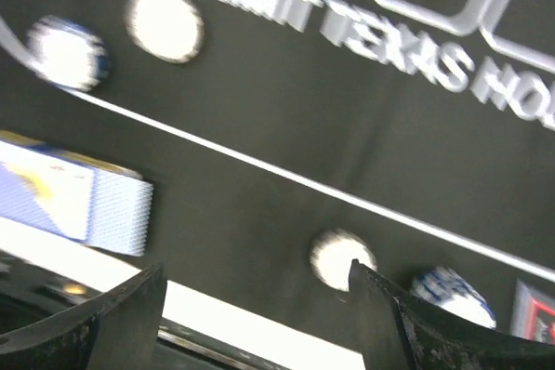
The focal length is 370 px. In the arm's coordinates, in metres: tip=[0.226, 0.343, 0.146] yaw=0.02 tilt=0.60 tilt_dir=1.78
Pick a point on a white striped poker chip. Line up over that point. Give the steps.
White striped poker chip: pixel (70, 53)
Going straight down, the gripper lands at: (287, 200)
Gap right in the image ≈ -0.149 m
Gap up in the image ≈ 0.106 m
Image right, in the arm's axes = (cos(yaw), sin(yaw)) = (cos(0.02), sin(0.02)) = (1.000, 0.020)
Image up, in the arm's axes = (-sin(yaw), cos(yaw)) = (-0.020, 1.000)
Move = gap right × image right + gap up × image up = -0.149 × (1.000, 0.020) + 0.106 × (-0.020, 1.000) = (-0.151, 0.103) m
Goal = tip + move = (0.226, 0.343) + (-0.151, 0.103) = (0.075, 0.446) m
Distance to move = √((-0.151)² + 0.103²) = 0.183 m
Lined up to begin with (within 0.02 m)? 0.183 ≥ 0.02, so no
